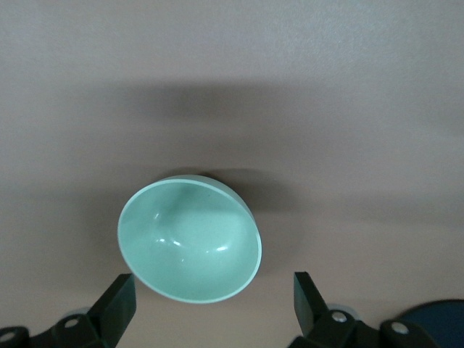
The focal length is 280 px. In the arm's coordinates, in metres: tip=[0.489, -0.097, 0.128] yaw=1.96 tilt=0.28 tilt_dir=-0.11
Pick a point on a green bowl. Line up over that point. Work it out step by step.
Green bowl: at (190, 240)
Spot straight below the gripper: (237, 196)
Error right in the picture ≈ -0.054 m
Error up in the picture ≈ -0.062 m
Picture right, in the arm's axes = (cos(yaw), sin(yaw)) = (cos(1.96), sin(1.96)) = (-0.379, 0.925)
Picture up, in the arm's axes = (-sin(yaw), cos(yaw)) = (-0.925, -0.379)
Move = error right × picture right + error up × picture up = -0.054 × (-0.379, 0.925) + (-0.062) × (-0.925, -0.379) = (0.078, -0.026) m
New position = tip + move = (0.489, -0.097) + (0.078, -0.026) = (0.567, -0.123) m
Length of the move = √(0.078² + (-0.026)²) = 0.082 m
Lined up to begin with (within 0.02 m)? 0.082 ≥ 0.02, so no
